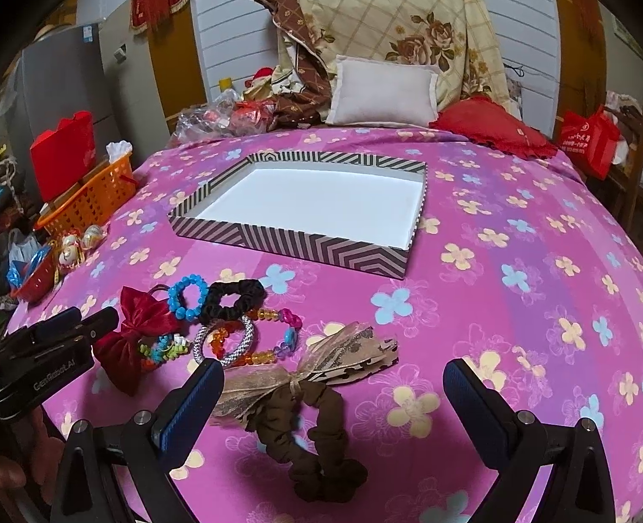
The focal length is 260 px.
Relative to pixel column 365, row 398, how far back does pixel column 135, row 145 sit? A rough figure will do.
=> 118 cm farther.
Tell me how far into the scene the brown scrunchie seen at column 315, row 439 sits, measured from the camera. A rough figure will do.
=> Looks like 13 cm.
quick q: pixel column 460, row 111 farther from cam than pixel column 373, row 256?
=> yes
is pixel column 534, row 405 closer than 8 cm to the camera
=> no
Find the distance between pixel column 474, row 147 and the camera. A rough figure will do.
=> 55 cm or so.
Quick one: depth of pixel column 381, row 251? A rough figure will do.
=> Approximately 22 cm.
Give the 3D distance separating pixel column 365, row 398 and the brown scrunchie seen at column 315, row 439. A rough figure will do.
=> Close to 5 cm.
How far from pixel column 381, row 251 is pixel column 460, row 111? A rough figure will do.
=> The distance is about 79 cm.
